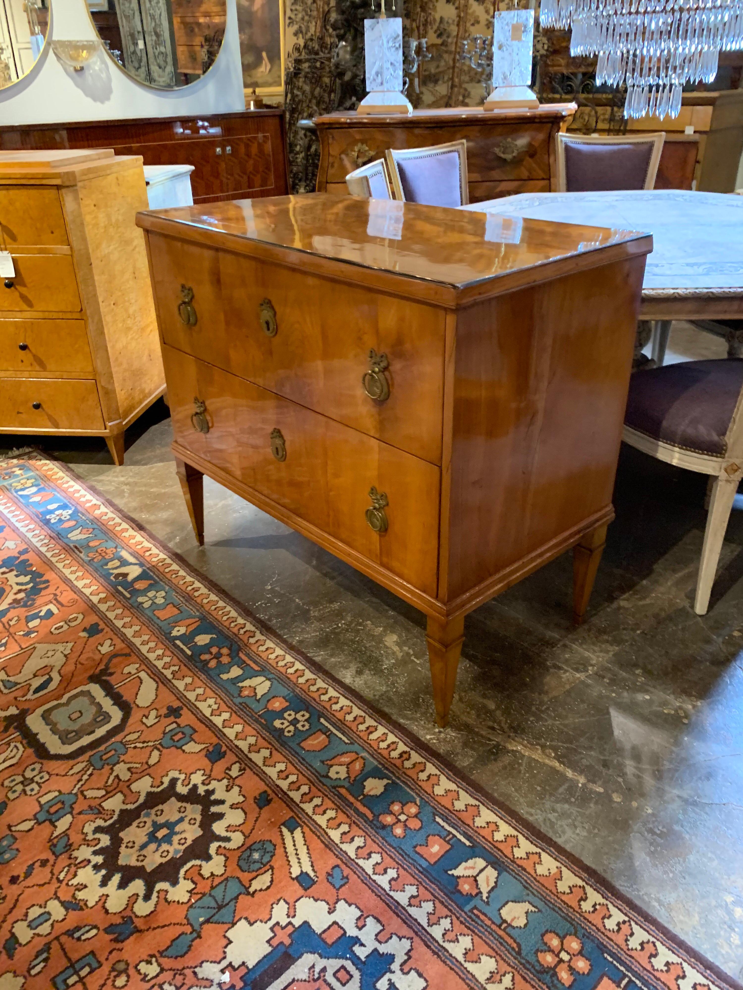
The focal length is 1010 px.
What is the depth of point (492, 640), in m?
2.353
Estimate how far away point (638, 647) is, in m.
2.311
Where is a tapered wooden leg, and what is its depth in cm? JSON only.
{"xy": [444, 660], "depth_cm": 199.1}
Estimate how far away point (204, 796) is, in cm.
194.3
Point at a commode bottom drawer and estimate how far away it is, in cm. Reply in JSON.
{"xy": [311, 467], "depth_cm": 213.9}
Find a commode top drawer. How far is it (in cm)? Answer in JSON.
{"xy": [308, 340], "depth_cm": 200.4}
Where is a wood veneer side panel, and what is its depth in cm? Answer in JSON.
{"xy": [536, 415], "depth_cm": 191.6}
